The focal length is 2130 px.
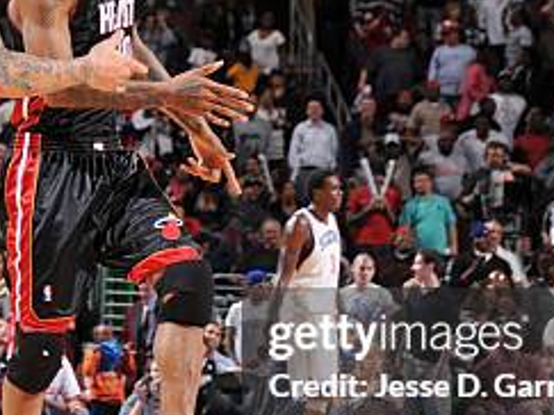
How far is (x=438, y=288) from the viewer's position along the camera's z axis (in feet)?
55.3

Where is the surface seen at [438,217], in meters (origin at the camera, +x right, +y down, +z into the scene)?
(1.45, 0.09, 19.29)

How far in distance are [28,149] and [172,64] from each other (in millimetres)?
15287

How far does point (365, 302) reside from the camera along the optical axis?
16412mm

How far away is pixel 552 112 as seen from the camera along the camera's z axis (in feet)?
73.4

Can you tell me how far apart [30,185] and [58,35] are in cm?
54

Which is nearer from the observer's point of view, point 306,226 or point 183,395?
point 183,395

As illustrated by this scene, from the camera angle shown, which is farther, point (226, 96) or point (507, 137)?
point (507, 137)

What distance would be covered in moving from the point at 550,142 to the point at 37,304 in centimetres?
1442

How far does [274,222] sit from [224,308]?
932 millimetres

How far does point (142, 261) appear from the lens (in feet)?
24.0

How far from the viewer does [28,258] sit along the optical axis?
7.29 metres

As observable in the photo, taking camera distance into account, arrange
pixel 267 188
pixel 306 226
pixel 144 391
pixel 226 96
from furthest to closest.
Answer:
1. pixel 267 188
2. pixel 144 391
3. pixel 306 226
4. pixel 226 96

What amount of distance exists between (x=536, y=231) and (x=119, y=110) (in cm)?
1316

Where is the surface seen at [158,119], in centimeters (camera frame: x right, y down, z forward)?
(-117, -87, 2099)

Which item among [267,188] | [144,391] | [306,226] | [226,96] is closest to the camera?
[226,96]

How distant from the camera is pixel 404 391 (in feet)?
54.9

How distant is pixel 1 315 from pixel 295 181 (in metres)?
4.00

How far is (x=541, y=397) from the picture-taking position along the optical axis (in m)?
16.8

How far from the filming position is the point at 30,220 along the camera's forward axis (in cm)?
731

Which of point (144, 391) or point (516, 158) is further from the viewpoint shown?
point (516, 158)

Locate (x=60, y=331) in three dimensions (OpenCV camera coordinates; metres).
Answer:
(-0.74, 0.43, 7.30)

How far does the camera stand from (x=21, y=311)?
730cm
